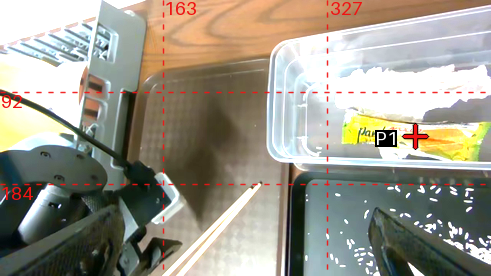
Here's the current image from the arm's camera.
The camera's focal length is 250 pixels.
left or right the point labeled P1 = Right
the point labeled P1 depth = 0.273m
